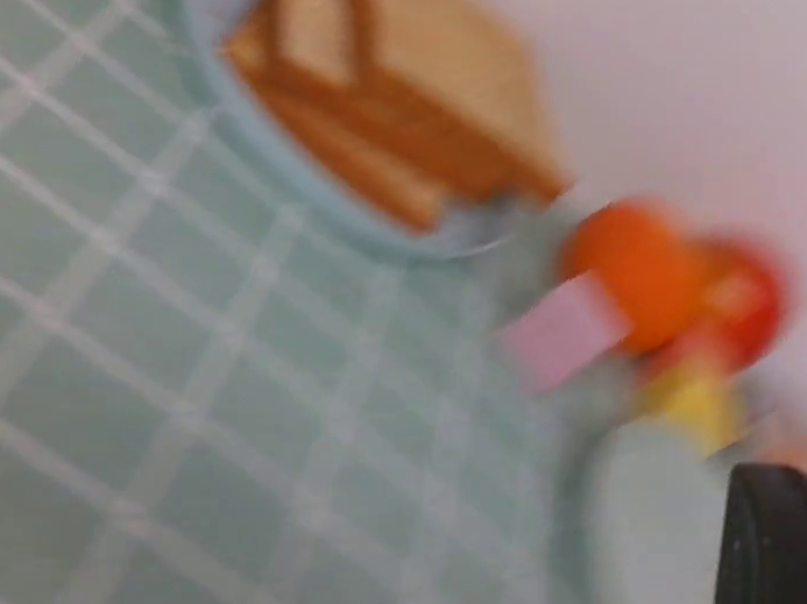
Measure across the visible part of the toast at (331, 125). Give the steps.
Real size ≈ 11.2 cm
Endpoints: (237, 30), (434, 228)
Apparent size = sqrt((434 - 237)^2 + (228 - 30)^2) = 279 px
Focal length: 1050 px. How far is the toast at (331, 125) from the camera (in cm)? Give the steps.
Distance = focal length * real size / apparent size = 1050 * 11.2 / 279 = 42.2 cm
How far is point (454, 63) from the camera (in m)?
0.456
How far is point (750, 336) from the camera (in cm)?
56.2
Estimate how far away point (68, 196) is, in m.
0.319
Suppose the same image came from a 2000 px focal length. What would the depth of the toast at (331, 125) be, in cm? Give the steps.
Distance = focal length * real size / apparent size = 2000 * 11.2 / 279 = 80.3 cm
